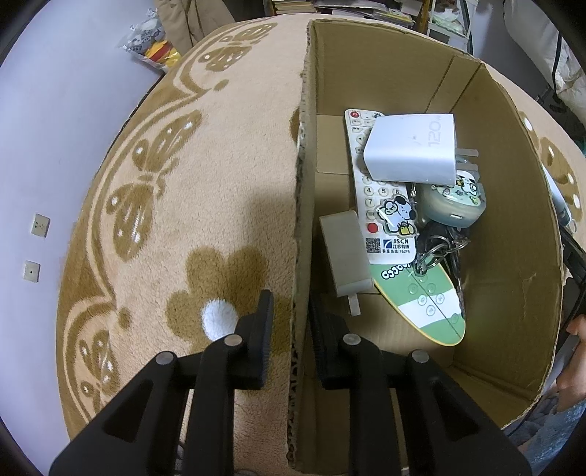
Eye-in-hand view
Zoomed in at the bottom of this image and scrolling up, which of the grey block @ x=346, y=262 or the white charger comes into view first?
The grey block.
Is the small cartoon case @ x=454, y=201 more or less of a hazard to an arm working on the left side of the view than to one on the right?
Less.
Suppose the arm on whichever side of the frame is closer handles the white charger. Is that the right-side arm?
Yes.
